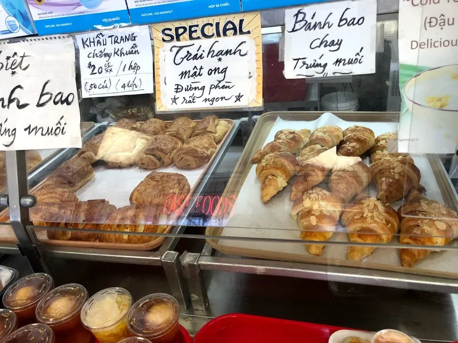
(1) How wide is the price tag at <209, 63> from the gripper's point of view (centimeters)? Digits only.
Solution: 21.3
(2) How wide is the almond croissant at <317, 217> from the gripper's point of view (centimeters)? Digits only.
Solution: 10.0
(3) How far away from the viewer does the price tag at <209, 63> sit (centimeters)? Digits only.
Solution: 93.5
